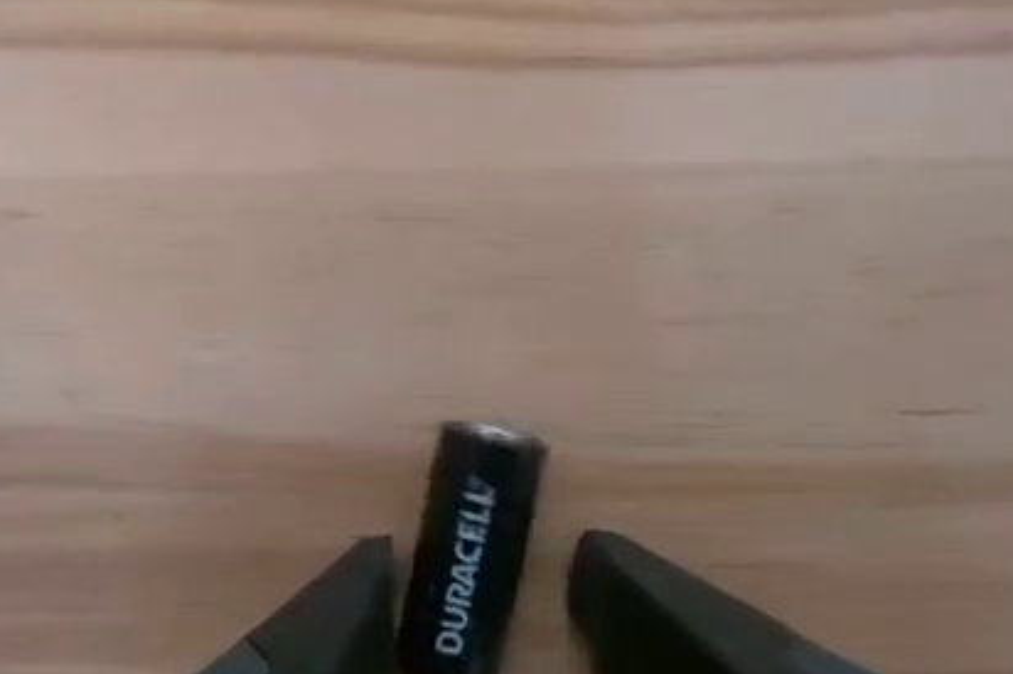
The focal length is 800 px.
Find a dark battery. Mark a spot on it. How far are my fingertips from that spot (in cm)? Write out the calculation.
Where the fingertips would meet: pixel (499, 571), depth ≈ 10.9 cm
Dark battery: pixel (465, 559), depth ≈ 9.8 cm
Ahead = object depth − fingertip depth = 9.8 − 10.9 = -1.1 cm
Right of the fingertips ≈ -0.5 cm
Down from the fingertips ≈ -0.3 cm
Straight-line distance = √(ahead² + right² + down²) = √((-1.1)² + (-0.5)² + (-0.3)²) = 1.2 cm
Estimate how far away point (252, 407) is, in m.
0.11
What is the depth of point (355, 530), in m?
0.11
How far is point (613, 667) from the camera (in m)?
0.09
